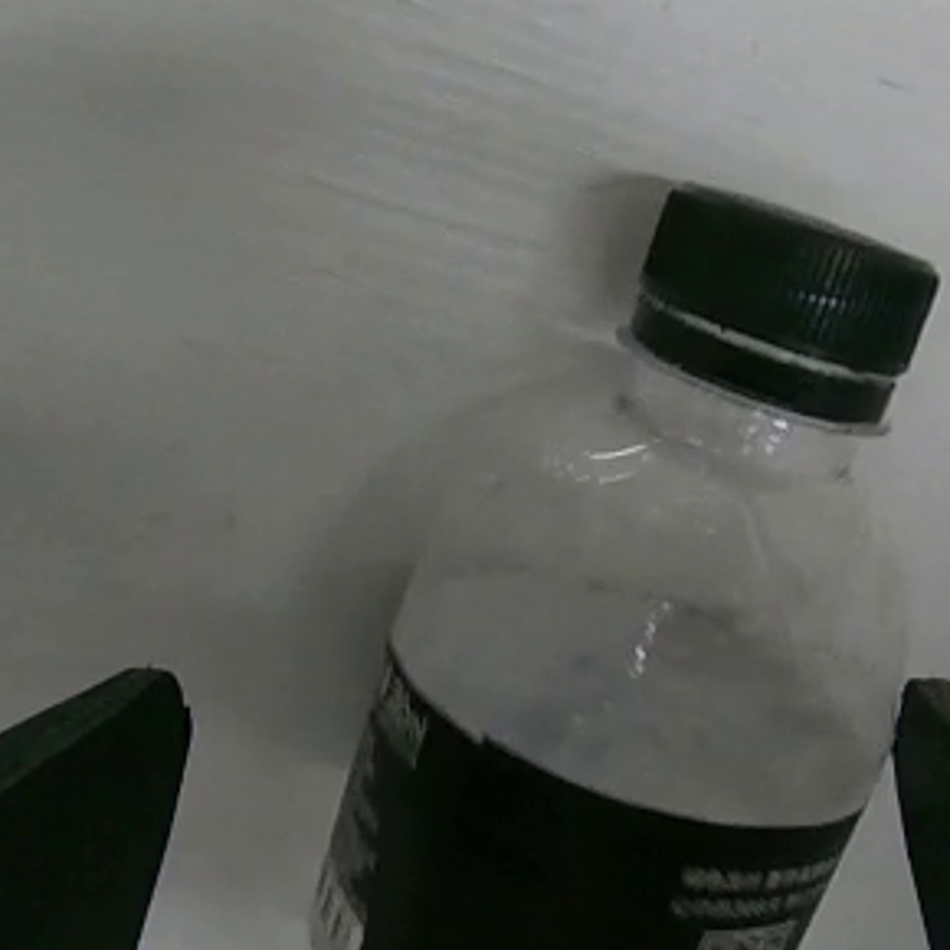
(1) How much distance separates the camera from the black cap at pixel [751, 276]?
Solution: 134 mm
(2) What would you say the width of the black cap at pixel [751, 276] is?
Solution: 19 mm
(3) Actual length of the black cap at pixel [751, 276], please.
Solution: 30 mm
